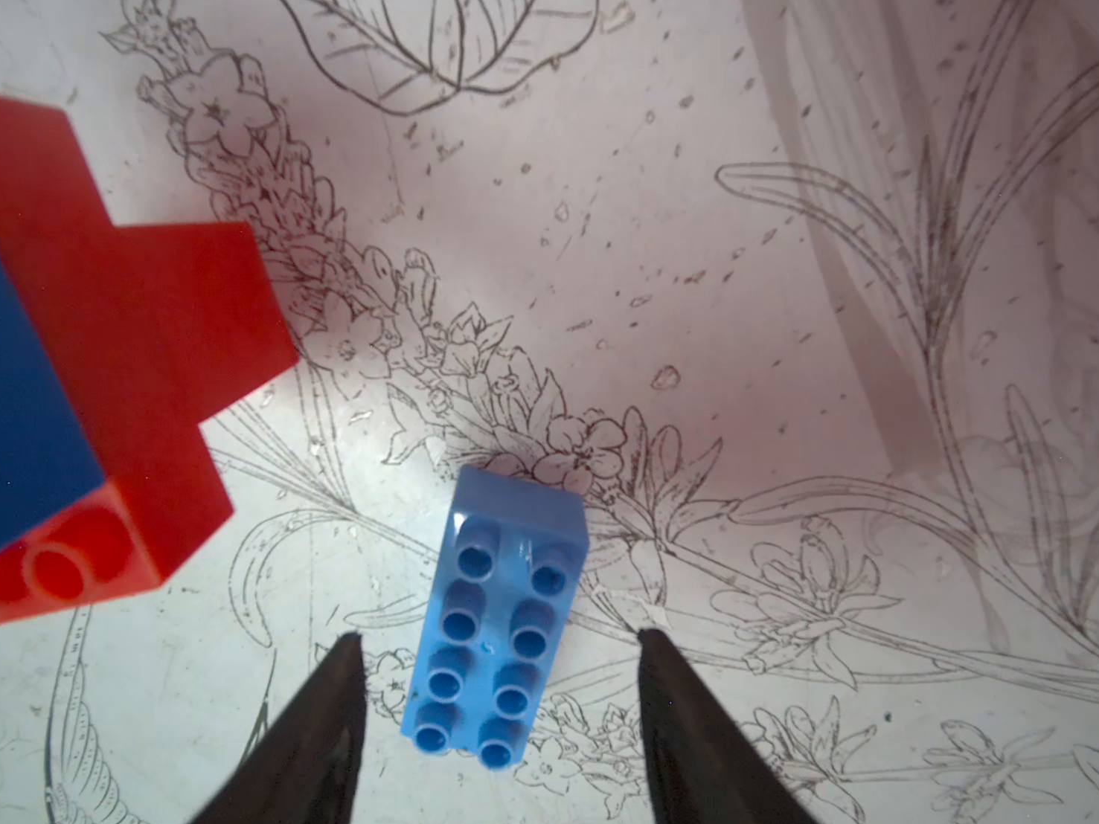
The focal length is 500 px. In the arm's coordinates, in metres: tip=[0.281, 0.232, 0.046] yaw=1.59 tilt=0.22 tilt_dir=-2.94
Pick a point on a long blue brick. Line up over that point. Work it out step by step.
Long blue brick: pixel (498, 628)
Spot straight below the gripper: (508, 600)
Gap right in the image: about -0.002 m
Gap up in the image: about -0.008 m
Image right, in the arm's axes = (cos(yaw), sin(yaw)) = (cos(1.59), sin(1.59)) = (-0.019, 1.000)
Image up, in the arm's axes = (-sin(yaw), cos(yaw)) = (-1.000, -0.019)
Move = gap right * image right + gap up * image up = -0.002 * (-0.019, 1.000) + (-0.008) * (-1.000, -0.019) = (0.008, -0.002) m
New position = tip + move = (0.281, 0.232) + (0.008, -0.002) = (0.289, 0.230) m
Distance to move = sqrt(0.008^2 + (-0.002)^2) = 0.008 m
Lined up to begin with (within 0.02 m)? 0.008 < 0.02, so yes
